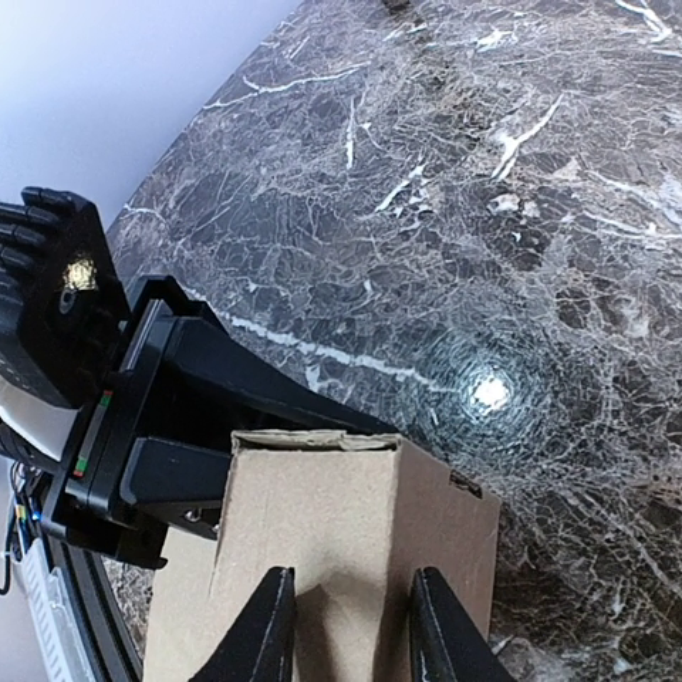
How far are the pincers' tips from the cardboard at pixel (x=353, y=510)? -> 0.7 in
